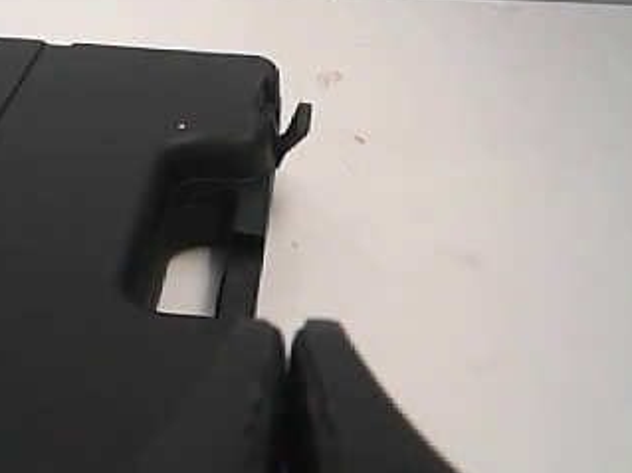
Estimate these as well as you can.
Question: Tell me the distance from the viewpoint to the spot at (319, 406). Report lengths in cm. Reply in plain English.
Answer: Looking through the camera, the spot at (319, 406) is about 9.5 centimetres away.

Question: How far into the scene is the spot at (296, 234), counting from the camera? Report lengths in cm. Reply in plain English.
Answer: From where the picture was taken, the spot at (296, 234) is about 45.2 centimetres away.

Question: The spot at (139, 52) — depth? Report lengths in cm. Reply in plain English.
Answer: The spot at (139, 52) has a depth from the camera of 46.2 centimetres.

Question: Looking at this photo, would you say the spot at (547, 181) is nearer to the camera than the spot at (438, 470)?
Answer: No.

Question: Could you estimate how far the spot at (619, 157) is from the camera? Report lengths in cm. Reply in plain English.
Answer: The picture puts the spot at (619, 157) at a depth of 53.0 centimetres.

